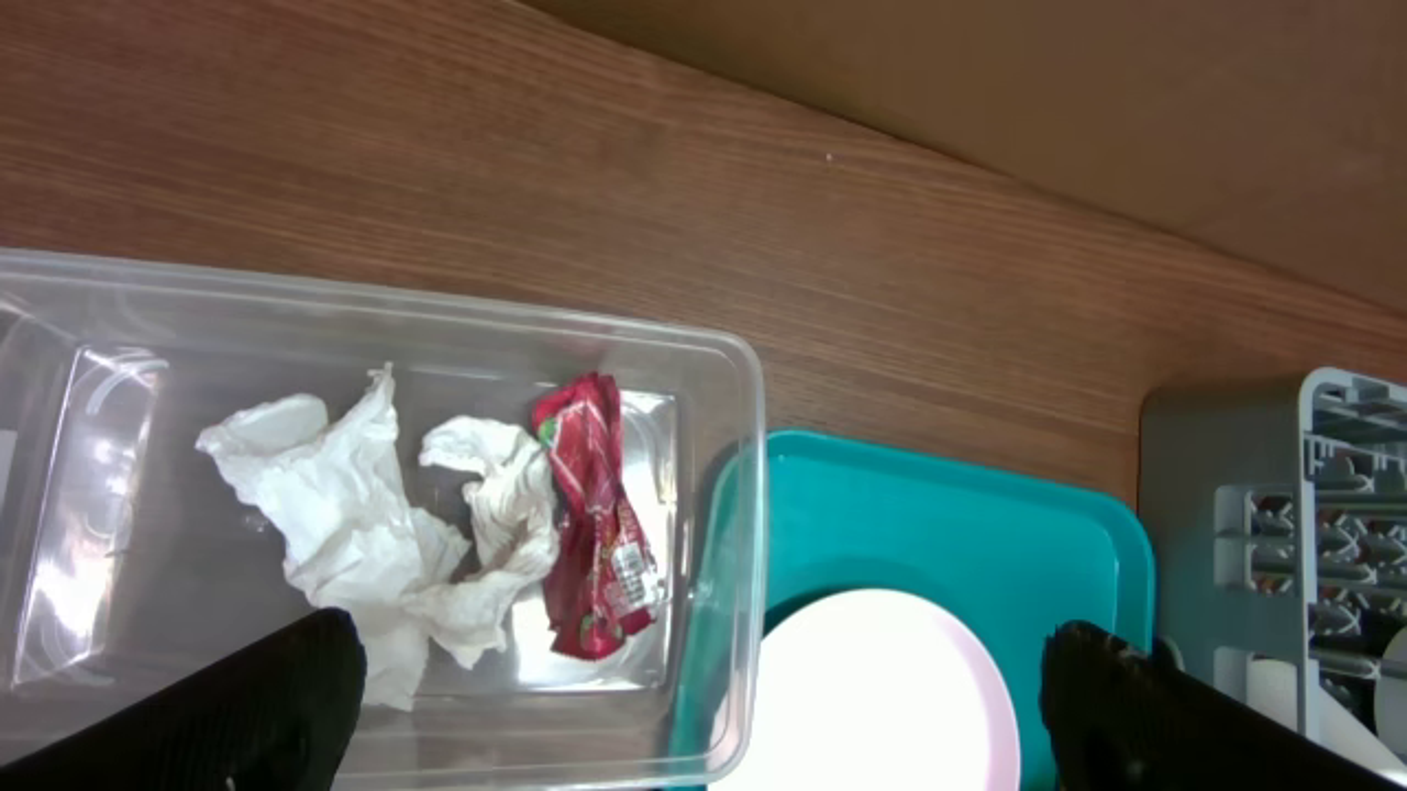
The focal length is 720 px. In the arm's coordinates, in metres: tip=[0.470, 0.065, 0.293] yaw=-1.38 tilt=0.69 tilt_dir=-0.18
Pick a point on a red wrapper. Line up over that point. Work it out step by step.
Red wrapper: at (603, 581)
Where the gripper would land: (551, 558)
Offset right in the image: about 0.025 m
Offset up in the image: about -0.011 m
Image right, in the arm's axes = (cos(yaw), sin(yaw)) = (cos(-1.38), sin(-1.38)) = (0.190, -0.982)
Image up, in the arm's axes = (-sin(yaw), cos(yaw)) = (0.982, 0.190)
Move = offset right * image right + offset up * image up = 0.025 * (0.190, -0.982) + (-0.011) * (0.982, 0.190) = (-0.006, -0.027) m
Target = tip + move = (0.470, 0.065) + (-0.006, -0.027) = (0.464, 0.038) m
Distance to move = sqrt((-0.006)^2 + (-0.027)^2) = 0.028 m
Lined up before moving (within 0.02 m)? 0.028 >= 0.02, so no
